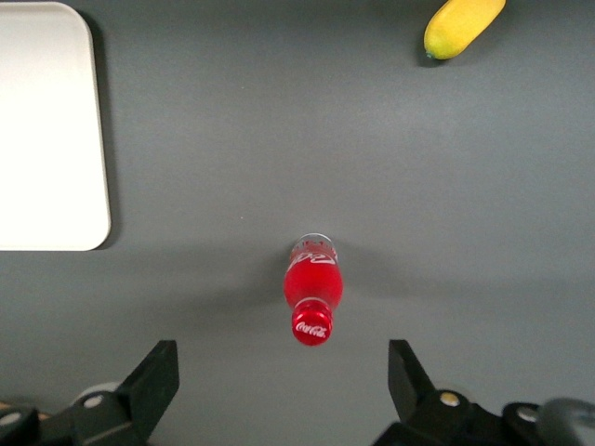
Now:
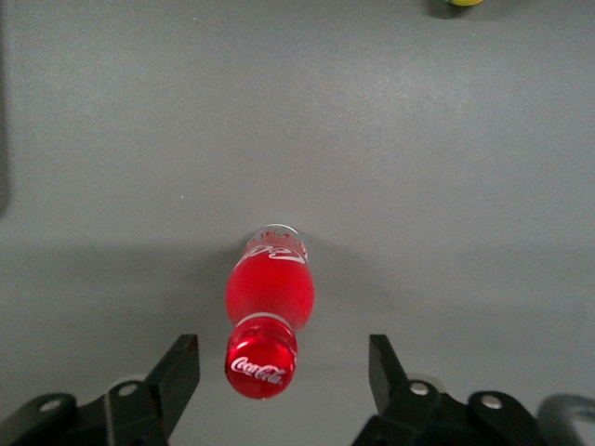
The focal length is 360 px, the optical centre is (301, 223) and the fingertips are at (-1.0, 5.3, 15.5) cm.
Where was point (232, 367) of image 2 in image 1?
[296, 328]
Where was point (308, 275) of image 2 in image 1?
[338, 273]
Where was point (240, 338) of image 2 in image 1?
[299, 312]
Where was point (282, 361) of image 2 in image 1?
[324, 323]
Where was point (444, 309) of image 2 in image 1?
[449, 290]
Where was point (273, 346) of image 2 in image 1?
[319, 315]
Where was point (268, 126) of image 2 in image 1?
[301, 161]
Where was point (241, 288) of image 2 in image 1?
[294, 283]
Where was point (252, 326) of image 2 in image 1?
[305, 305]
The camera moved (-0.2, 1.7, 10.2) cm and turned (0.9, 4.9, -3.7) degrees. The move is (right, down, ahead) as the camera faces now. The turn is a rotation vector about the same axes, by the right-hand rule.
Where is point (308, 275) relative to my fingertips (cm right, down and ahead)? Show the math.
In image 1: (338, 273)
Lens distortion: small
With the camera's turn undone = (338, 273) rotated by (-0.9, -4.9, 3.7) degrees = (304, 280)
Disparity in y = 280 - 275 = 5 px, too small to triangulate
Depth ~ 20.9 cm
Right of the camera = (x - centre x) * depth / focal length = (308 - 301) * 20.9 / 360 = 0.4 cm
Down from the camera = (y - centre y) * depth / focal length = (275 - 223) * 20.9 / 360 = 3.0 cm
Offset = (right, down, depth) - fingertips = (0.4, 3.0, 20.9) - (-1.0, 5.3, 15.5) = (1.4, -2.3, 5.4) cm
Between the fingers? no
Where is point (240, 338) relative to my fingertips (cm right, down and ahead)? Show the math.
In image 1: (299, 312)
Lens distortion: small
With the camera's turn undone = (299, 312) rotated by (-0.9, -4.9, 3.7) degrees = (262, 317)
Disparity in x = 262 - 240 = 22 px
Pixels from centre = 262 - 301 = -39 px
Depth = (focal length * move right - pixels from centre * move ahead) / disparity = (360 * (-0.2) - (-39) * 10.2) / 22 = (-72 - (-397.8)) / 22 = 325.8 / 22 = 14.8 cm
Right of the camera = (x - centre x) * depth / focal length = (240 - 301) * 14.8 / 360 = -2.5 cm
Down from the camera = (y - centre y) * depth / focal length = (338 - 223) * 14.8 / 360 = 4.7 cm
Offset = (right, down, depth) - fingertips = (-2.5, 4.7, 14.8) - (-1.0, 5.3, 15.5) = (-1.5, -0.6, -0.7) cm
Between the fingers? yes
